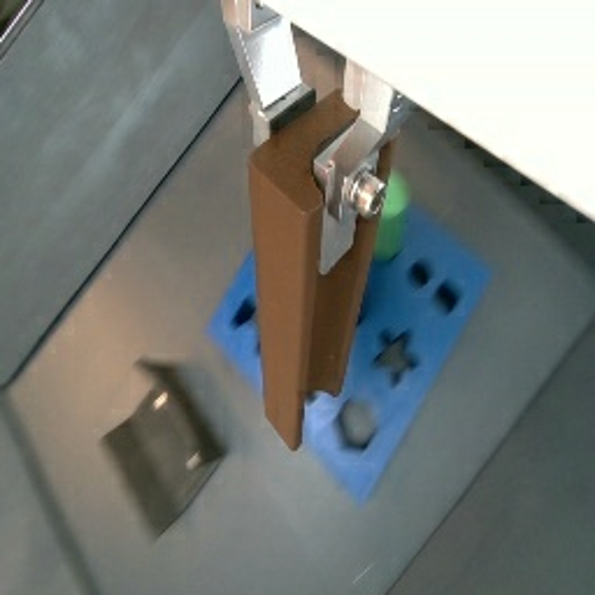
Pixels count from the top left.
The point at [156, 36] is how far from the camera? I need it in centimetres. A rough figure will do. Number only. 48
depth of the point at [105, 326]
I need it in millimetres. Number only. 520
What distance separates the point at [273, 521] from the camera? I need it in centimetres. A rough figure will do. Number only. 43
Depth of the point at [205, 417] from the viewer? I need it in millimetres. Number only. 469
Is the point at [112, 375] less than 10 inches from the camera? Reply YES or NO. NO.
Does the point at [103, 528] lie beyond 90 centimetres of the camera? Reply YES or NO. NO.
